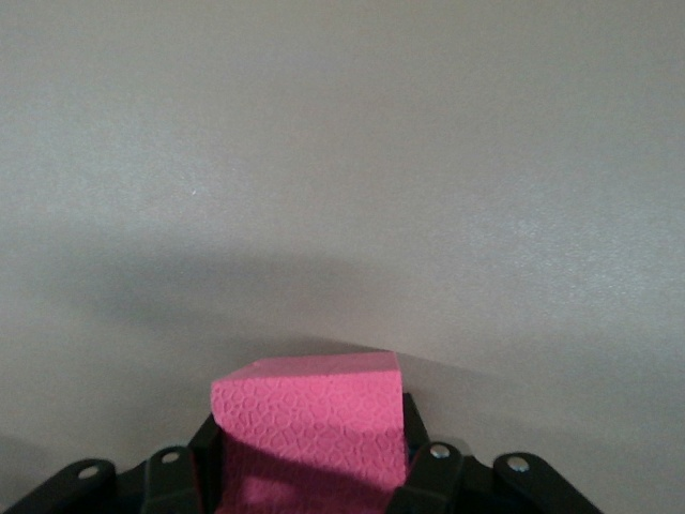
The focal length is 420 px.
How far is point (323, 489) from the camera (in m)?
0.122
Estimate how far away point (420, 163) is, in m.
0.186
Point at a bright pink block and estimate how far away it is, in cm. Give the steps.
Pixel: (313, 425)
Edge pixels: (226, 441), (403, 431)
Size in pixels = sqrt((403 - 226)^2 + (441 - 431)^2) = 177 px
Real size: about 5.4 cm
Distance from the camera = focal length * real size / size in pixels = 420 * 5.4 / 177 = 12.8 cm
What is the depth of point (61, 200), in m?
0.204
